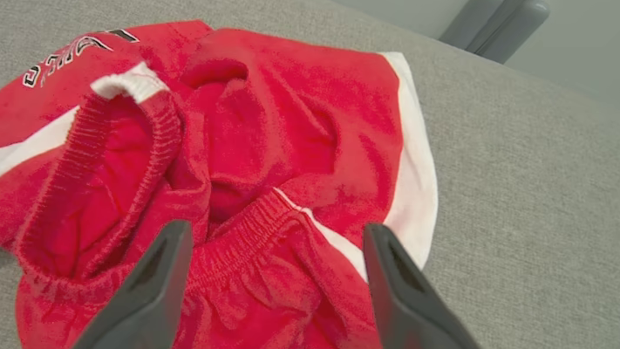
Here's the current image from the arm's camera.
Q1. What's the camera depth reading for the spot at pixel (x=437, y=9)?
[1] 65 cm [2] 38 cm
A1. 1

Q2. Compute the depth of the spot at pixel (x=26, y=93) in camera coordinates.
[1] 170 cm [2] 20 cm [3] 84 cm [4] 41 cm
A2. 2

Q3. The spot at pixel (x=109, y=93) is how far from the camera?
[1] 3 cm [2] 7 cm [3] 15 cm [4] 31 cm
A3. 3

Q4. Depth estimate for the spot at pixel (x=490, y=266), please.
[1] 25 cm [2] 15 cm [3] 5 cm [4] 9 cm
A4. 1

Q5. Is the spot at pixel (x=229, y=10) less than 50 cm away from where the picture was taken?
[1] Yes [2] No
A5. 1

